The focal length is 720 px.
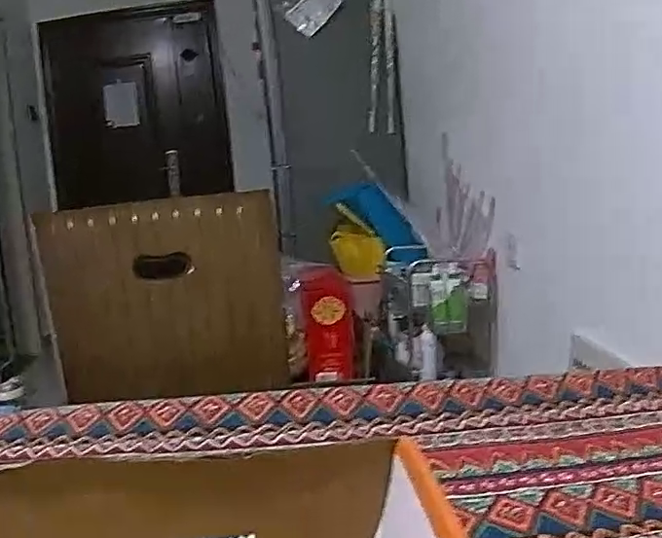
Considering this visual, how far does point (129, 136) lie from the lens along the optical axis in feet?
15.168

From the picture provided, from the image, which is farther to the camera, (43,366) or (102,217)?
(43,366)

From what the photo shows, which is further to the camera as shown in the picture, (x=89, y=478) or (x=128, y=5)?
(x=128, y=5)

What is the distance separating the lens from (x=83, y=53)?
449.1 centimetres

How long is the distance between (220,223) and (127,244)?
156 millimetres

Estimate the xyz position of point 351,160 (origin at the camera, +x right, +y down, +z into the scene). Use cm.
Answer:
(9.7, -45.6, 302.4)

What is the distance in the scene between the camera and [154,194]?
4.690 meters

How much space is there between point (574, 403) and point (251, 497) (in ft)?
1.147

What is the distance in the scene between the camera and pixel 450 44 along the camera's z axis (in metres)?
2.242

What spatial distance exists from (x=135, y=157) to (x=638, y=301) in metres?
3.933

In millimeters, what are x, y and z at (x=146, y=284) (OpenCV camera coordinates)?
(-287, 22, 1114)

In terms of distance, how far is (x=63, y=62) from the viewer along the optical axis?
4480mm

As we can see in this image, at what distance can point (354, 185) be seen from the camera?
300.6 cm

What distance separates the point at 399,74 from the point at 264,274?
6.727 ft

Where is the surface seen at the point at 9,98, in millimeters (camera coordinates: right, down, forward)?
(-1788, -1052, 3839)

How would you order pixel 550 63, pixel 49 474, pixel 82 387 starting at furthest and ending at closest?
pixel 550 63, pixel 82 387, pixel 49 474

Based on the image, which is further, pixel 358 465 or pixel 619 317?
pixel 619 317

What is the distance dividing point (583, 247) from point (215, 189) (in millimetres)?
3550

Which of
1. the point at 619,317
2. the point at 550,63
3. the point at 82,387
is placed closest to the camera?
the point at 82,387

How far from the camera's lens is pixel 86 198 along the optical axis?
4622 mm

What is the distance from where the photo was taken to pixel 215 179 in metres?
4.730

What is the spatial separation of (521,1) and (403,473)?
156.4 cm

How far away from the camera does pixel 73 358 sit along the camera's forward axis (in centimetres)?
106.2
